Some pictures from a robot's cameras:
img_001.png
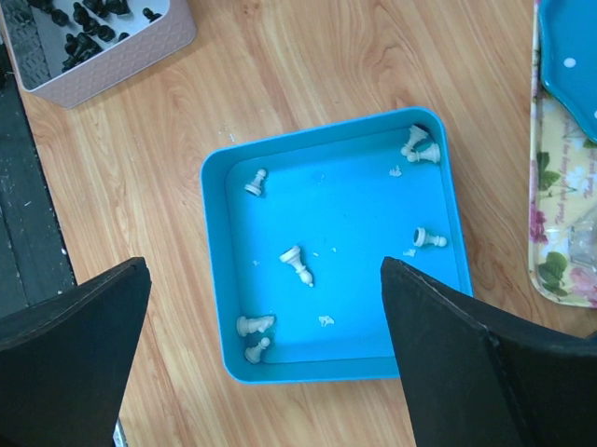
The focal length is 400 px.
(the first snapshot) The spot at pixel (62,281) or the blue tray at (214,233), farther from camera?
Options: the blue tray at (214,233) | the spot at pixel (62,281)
the spot at pixel (62,281)
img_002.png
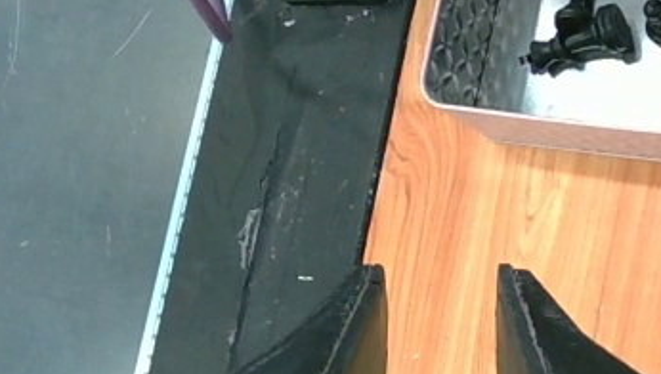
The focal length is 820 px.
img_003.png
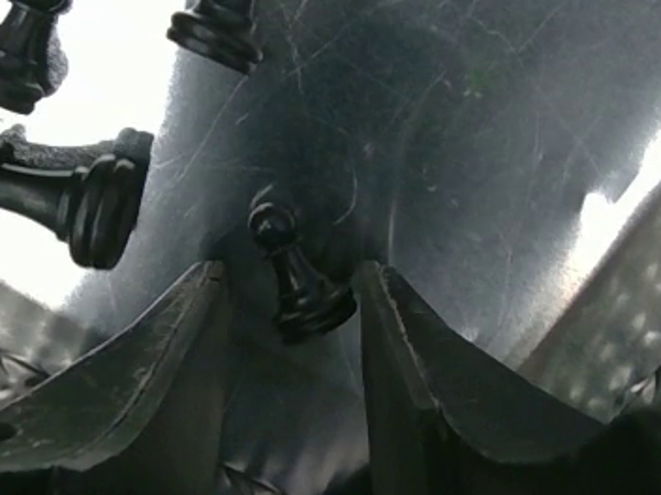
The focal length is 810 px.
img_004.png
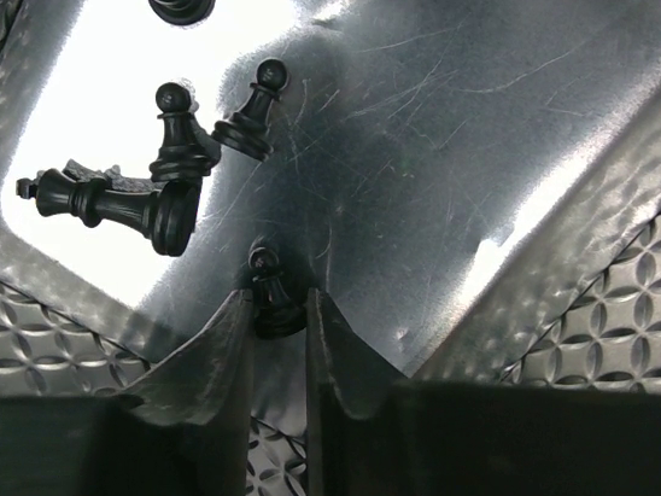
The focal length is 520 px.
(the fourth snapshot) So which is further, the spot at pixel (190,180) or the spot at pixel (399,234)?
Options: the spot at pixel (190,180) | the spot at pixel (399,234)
the spot at pixel (399,234)
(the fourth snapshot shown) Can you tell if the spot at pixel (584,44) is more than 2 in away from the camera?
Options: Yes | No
Yes
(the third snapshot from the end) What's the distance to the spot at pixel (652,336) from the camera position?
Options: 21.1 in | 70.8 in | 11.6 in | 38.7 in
11.6 in
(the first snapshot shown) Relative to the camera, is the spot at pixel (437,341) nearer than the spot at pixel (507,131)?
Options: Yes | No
Yes
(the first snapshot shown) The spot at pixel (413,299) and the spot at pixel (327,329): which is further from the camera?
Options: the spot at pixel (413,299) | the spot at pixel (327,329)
the spot at pixel (327,329)
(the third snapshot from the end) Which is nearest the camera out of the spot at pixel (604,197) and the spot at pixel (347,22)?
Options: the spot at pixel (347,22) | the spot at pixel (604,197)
the spot at pixel (604,197)
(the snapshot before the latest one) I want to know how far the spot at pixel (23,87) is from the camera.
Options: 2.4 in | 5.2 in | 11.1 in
5.2 in
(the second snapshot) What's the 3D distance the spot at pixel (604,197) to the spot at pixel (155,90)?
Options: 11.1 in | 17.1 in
11.1 in
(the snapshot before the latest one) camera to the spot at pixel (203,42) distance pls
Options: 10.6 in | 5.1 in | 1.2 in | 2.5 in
5.1 in
